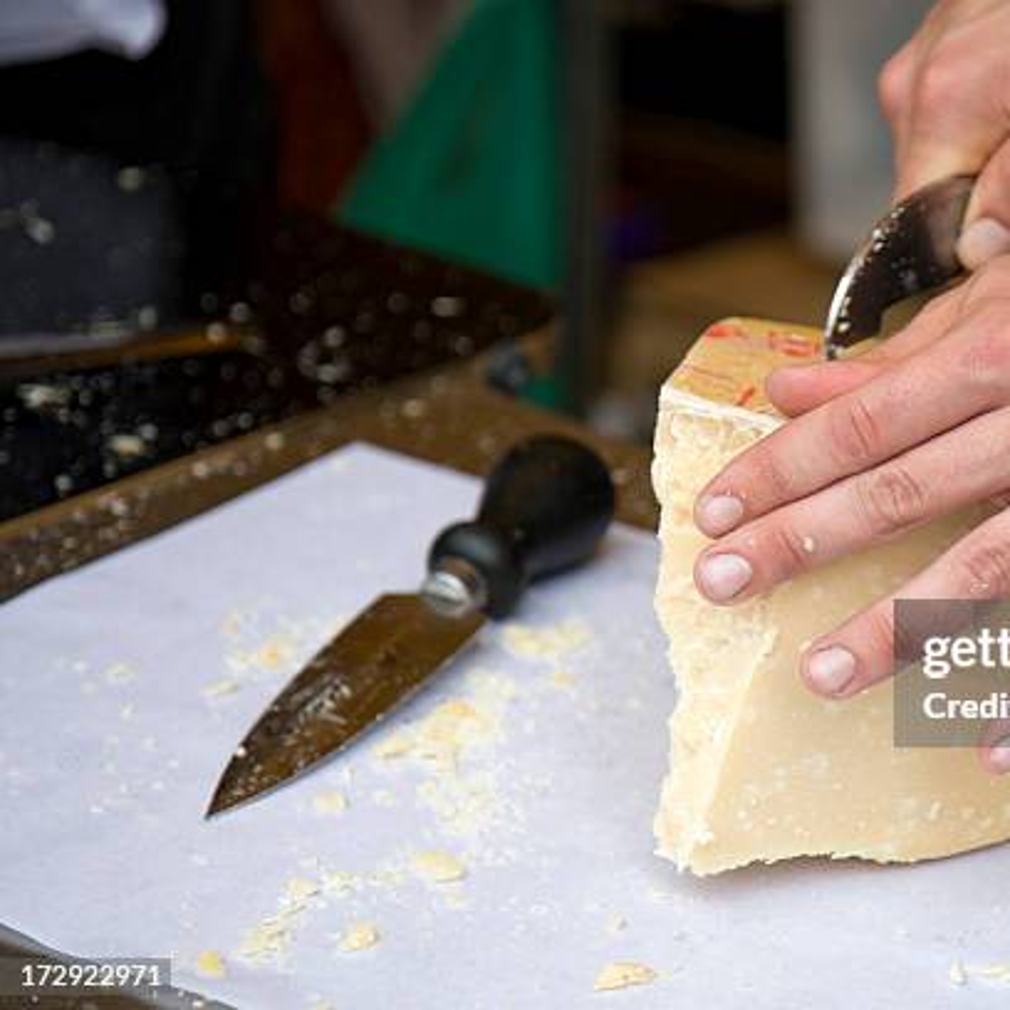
Tell me the distance from the viewpoint to the knife at (x=429, y=620). [millimeters]
1248 mm
What is the distance between the camera and the parmesan cheese block at (x=803, y=736) in millimeters?
1112 mm
Determine whether pixel (x=875, y=459) is positioned at a distance of less than 2000 mm from the camera.
yep
How far is it from the parmesan cheese block at (x=803, y=736) over to the knife at (x=429, y=620) in millimeters?
198 mm
